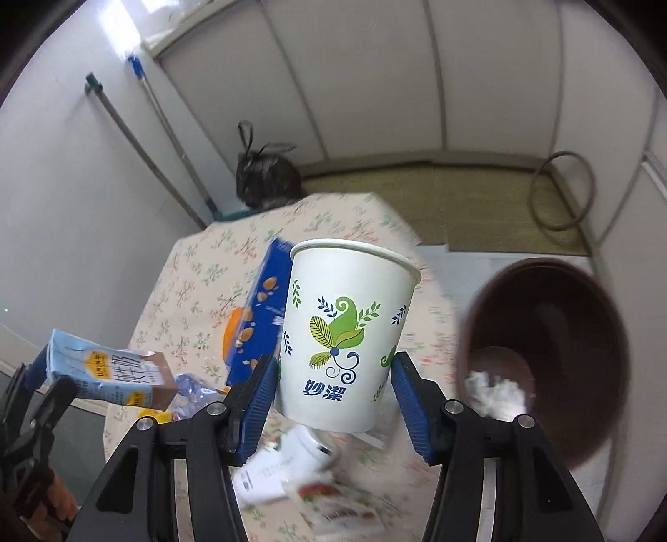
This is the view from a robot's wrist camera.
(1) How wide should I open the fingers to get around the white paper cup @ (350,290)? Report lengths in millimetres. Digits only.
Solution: 44
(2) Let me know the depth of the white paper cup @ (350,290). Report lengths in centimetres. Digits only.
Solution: 8.6
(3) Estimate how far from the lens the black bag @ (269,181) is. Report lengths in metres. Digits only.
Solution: 0.695
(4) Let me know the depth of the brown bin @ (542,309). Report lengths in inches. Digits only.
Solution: 11.4
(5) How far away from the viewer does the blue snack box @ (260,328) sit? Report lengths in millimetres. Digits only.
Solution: 261
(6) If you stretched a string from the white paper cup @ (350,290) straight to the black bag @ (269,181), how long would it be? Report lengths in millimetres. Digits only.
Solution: 720
